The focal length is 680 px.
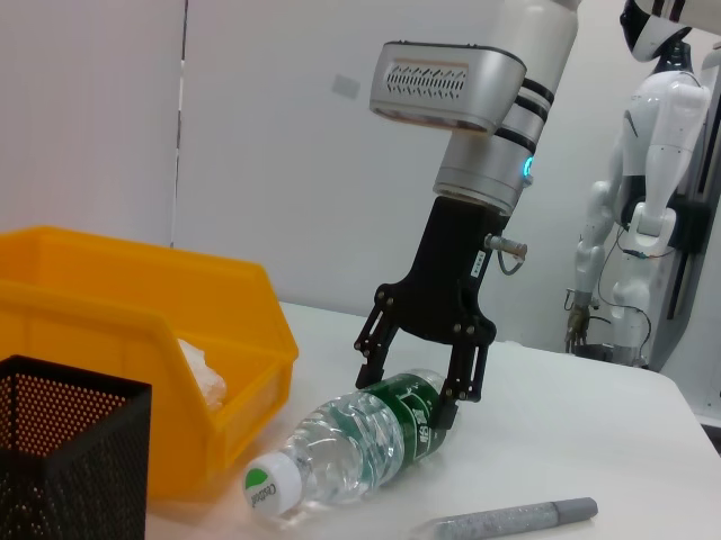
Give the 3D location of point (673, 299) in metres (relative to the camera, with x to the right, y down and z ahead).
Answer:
(0.858, 0.072, 1.858)

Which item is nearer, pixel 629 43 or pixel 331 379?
pixel 331 379

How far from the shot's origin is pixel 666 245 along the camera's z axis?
1749 millimetres

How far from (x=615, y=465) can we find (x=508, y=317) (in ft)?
6.41

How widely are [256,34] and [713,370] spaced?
1.59 metres

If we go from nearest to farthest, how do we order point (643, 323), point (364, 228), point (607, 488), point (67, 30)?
point (607, 488) < point (67, 30) < point (364, 228) < point (643, 323)

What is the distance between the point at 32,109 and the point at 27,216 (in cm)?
8.9

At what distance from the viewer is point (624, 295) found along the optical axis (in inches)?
70.28

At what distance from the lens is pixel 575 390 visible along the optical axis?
65.2 centimetres

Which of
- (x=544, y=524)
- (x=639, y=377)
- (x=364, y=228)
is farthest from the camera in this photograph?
(x=364, y=228)

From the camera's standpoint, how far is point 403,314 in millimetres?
470

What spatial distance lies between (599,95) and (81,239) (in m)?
2.06

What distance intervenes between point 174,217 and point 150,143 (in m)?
0.11

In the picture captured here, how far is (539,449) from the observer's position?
52.4cm

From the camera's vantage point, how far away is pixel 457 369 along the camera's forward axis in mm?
446

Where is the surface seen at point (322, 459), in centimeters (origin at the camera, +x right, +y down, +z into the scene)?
(-1.7, 10.6, 39.2)

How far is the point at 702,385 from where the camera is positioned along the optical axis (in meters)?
1.85

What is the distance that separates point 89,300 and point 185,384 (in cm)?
7.0

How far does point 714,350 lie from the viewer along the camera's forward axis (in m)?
1.82

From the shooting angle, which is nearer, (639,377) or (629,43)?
(639,377)

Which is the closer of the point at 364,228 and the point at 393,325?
the point at 393,325

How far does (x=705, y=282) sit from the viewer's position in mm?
1798

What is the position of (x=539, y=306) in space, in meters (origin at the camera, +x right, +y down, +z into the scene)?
(0.647, 0.117, 2.394)
